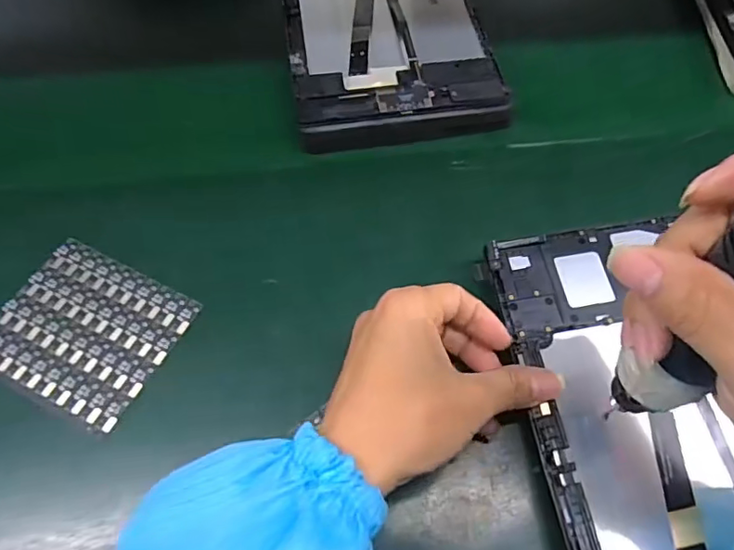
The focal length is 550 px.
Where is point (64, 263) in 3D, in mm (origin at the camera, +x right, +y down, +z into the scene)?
(-180, -8, 349)

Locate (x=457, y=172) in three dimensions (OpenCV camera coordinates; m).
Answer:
(0.063, -0.071, 0.374)

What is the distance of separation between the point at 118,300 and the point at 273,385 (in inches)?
4.23

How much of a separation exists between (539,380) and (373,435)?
0.318 ft

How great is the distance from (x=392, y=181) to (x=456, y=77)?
90 mm

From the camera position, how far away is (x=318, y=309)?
0.332m

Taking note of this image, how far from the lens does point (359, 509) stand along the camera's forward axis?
0.682ft

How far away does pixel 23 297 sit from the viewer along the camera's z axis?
1.109ft

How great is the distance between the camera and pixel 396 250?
35.7 cm

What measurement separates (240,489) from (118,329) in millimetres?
150

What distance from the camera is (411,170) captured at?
1.241ft

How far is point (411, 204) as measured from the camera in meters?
0.368

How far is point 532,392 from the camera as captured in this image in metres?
0.267

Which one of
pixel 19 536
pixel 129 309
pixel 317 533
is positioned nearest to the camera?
pixel 317 533

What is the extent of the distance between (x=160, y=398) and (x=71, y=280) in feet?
0.310

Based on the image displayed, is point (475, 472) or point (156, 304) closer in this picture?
point (475, 472)

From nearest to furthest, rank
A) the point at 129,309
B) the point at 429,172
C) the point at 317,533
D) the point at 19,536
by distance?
the point at 317,533 → the point at 19,536 → the point at 129,309 → the point at 429,172

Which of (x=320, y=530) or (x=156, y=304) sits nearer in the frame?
(x=320, y=530)

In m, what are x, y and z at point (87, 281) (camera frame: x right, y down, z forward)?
(-0.163, 0.003, 0.342)

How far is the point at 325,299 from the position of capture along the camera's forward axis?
33.6cm

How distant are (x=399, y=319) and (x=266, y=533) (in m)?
0.098

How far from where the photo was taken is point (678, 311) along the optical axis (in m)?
0.161

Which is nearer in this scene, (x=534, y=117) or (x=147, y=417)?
(x=147, y=417)
